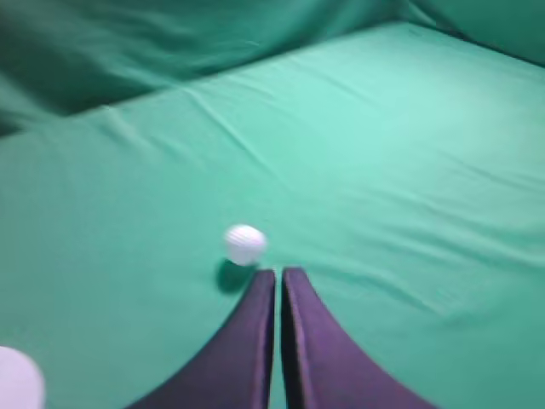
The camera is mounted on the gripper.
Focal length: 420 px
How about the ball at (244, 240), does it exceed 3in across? nope
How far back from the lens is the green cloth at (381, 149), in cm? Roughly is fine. 57cm
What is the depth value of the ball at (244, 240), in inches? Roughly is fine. 16in
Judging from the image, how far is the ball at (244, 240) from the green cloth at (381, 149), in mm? 265mm
